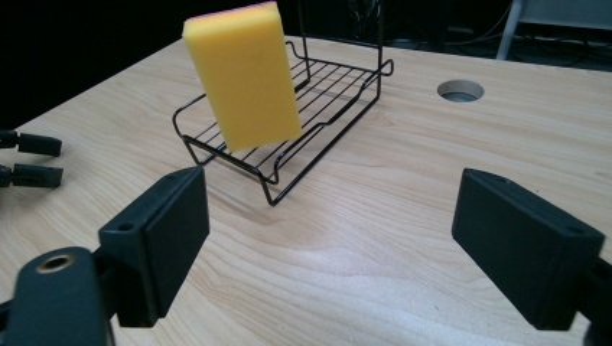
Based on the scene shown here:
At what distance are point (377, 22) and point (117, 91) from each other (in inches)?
62.70

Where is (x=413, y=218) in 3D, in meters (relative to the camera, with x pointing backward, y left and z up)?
(-0.250, -0.086, -0.036)

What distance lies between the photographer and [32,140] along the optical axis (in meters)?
0.373

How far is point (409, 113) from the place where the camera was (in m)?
0.347

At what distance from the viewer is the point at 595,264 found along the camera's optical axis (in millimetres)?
63

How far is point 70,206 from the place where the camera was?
32.5 cm

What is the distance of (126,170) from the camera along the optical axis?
354 mm

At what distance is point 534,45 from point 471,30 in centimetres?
33.8

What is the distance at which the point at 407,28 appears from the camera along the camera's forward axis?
6.055 feet

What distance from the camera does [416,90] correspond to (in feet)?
1.233

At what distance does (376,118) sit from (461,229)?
0.879 ft

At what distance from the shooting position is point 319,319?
205mm

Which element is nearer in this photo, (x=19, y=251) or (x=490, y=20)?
(x=19, y=251)

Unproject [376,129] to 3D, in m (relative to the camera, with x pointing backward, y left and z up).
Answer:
(-0.335, -0.075, 0.047)

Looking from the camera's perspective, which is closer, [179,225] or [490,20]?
[179,225]

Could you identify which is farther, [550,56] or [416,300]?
[550,56]

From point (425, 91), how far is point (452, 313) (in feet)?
0.854

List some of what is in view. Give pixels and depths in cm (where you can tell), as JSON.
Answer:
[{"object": "black wire rack", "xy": [328, 87]}, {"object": "yellow sponge", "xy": [246, 71], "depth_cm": 23.6}]
